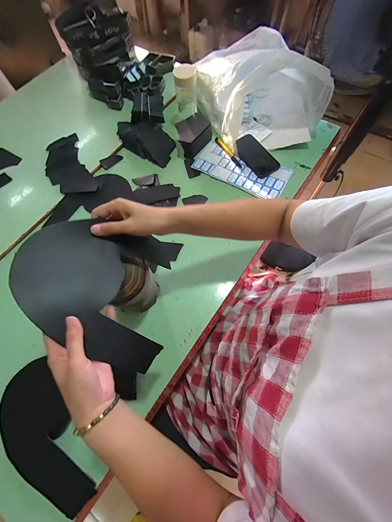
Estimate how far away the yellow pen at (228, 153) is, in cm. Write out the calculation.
Opposite edges: (215, 138), (242, 168)
Physical size across the view: about 11.7 cm
Apparent size = sqrt((242 - 215)^2 + (168 - 138)^2) = 40 px
Focal length: about 230 px
Distance = focal length * physical size / apparent size = 230 * 11.7 / 40 = 67.3 cm
